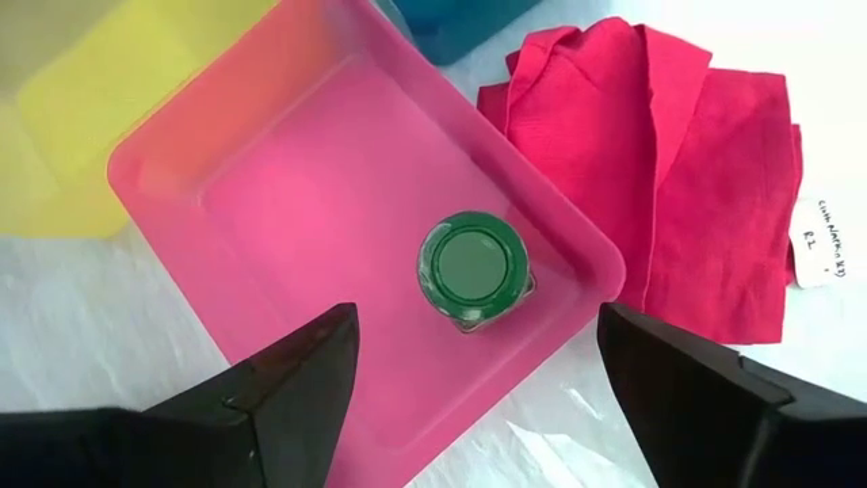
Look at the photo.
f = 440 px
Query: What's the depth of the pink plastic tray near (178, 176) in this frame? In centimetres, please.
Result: 30.7 cm.
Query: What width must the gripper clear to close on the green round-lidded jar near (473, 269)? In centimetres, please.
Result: 4.3 cm.
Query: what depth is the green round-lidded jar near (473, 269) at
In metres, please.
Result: 0.174 m.
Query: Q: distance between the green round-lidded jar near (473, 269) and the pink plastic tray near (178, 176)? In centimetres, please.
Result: 24.4 cm.
